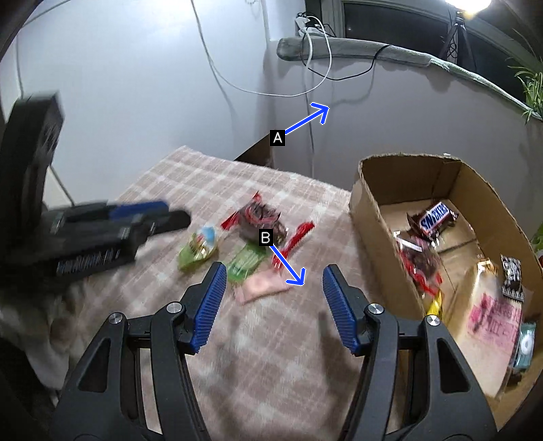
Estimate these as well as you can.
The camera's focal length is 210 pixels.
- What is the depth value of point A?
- 22 inches
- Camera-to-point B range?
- 7 inches
